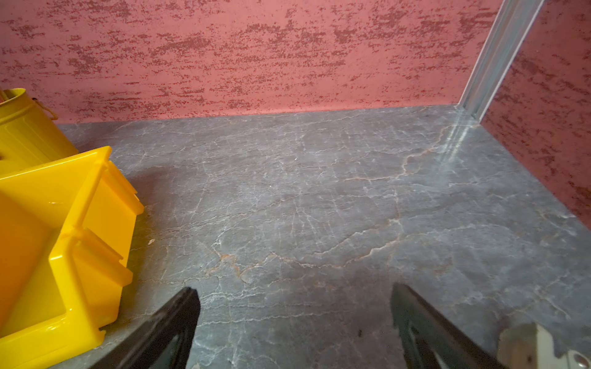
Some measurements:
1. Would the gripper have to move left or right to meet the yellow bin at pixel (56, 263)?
Left.
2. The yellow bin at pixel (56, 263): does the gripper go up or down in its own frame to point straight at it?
Down.
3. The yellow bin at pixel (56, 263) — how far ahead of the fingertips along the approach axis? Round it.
About 4 centimetres.
